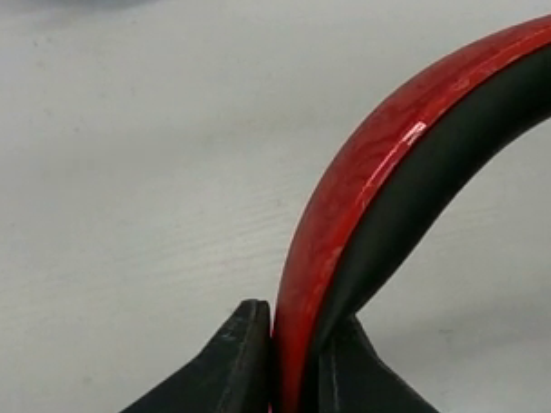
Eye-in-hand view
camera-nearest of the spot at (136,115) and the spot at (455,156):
The spot at (455,156)
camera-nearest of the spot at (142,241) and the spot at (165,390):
The spot at (165,390)
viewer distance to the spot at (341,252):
11.4 cm
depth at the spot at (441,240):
43.3 cm
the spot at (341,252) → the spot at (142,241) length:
31.0 cm
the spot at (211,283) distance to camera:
41.0 cm
